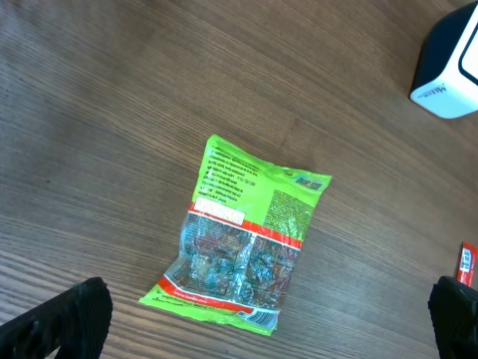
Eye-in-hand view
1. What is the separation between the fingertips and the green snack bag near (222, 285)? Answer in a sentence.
The straight-line distance between the gripper tips and the green snack bag near (222, 285) is 20.9 centimeters.
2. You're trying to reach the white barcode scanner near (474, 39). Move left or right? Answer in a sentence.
Relative to the end effector, the white barcode scanner near (474, 39) falls on the right.
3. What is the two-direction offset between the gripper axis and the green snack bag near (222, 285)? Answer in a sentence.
The in-plane displacement from the gripper axis to the green snack bag near (222, 285) amounts to 4.4 centimeters left and 14.0 centimeters down.
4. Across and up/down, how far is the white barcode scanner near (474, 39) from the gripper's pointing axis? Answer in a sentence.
To line the gripper up with the white barcode scanner near (474, 39) in its own frame, it should move 23.4 centimeters right and 5.6 centimeters up.
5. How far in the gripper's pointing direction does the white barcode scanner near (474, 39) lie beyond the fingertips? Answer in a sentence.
For the fingertips to be even with the white barcode scanner near (474, 39), the arm must advance 33.5 centimeters.
